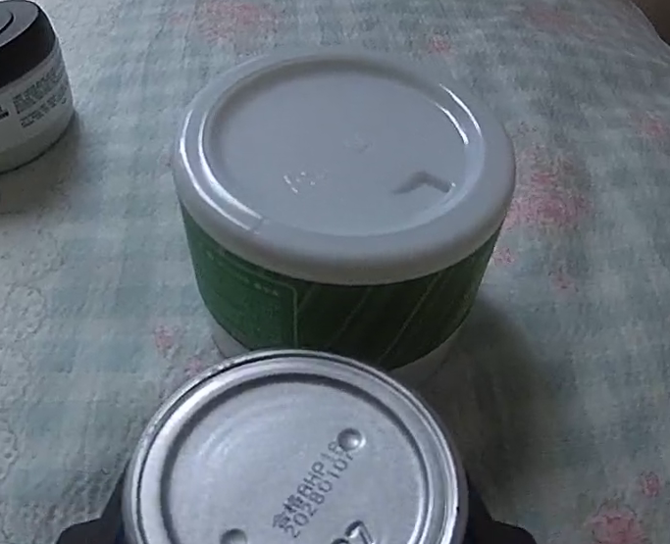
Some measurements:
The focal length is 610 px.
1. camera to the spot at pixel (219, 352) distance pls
15 centimeters or so.
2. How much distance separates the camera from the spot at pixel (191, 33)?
It's about 24 centimeters away.
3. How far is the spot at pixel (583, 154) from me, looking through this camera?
Somewhere near 20 centimeters.
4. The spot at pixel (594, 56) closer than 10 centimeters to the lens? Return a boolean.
false
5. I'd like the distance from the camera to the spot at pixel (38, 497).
Maybe 12 centimeters.
